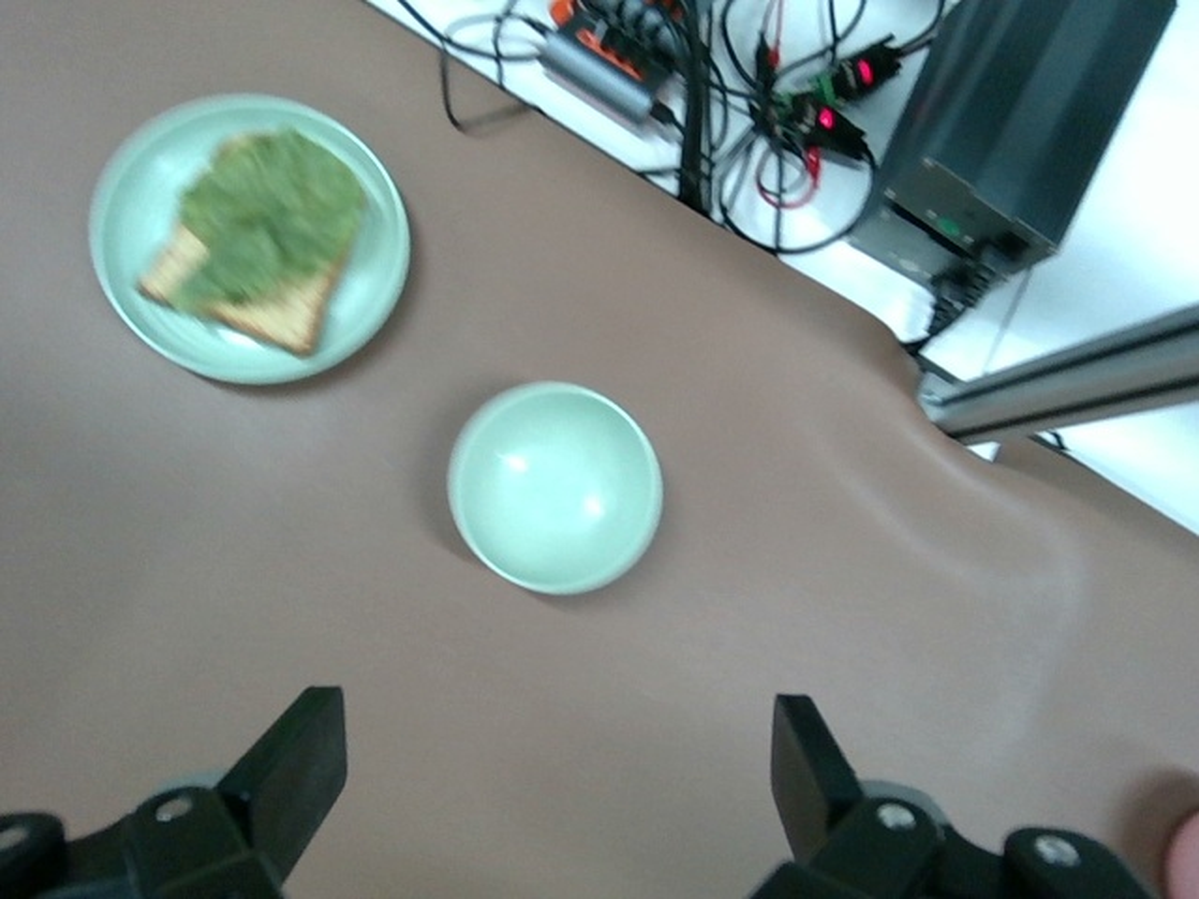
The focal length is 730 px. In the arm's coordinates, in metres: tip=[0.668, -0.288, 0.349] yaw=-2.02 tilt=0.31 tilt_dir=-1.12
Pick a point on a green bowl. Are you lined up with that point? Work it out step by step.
Green bowl: at (555, 476)
Going straight down, the gripper lands at: (495, 623)
Gap right in the picture ≈ 0.042 m
Gap up in the picture ≈ 0.102 m
Picture right, in the arm's axes = (cos(yaw), sin(yaw)) = (cos(-2.02), sin(-2.02)) = (-0.434, -0.901)
Picture up, in the arm's axes = (-sin(yaw), cos(yaw)) = (0.901, -0.434)
Move = gap right * picture right + gap up * picture up = 0.042 * (-0.434, -0.901) + 0.102 * (0.901, -0.434) = (0.074, -0.082) m
Target = tip + move = (0.668, -0.288) + (0.074, -0.082) = (0.742, -0.370) m
Distance to move = sqrt(0.074^2 + (-0.082)^2) = 0.110 m
Lined up (within 0.02 m)? 0.110 >= 0.02, so no
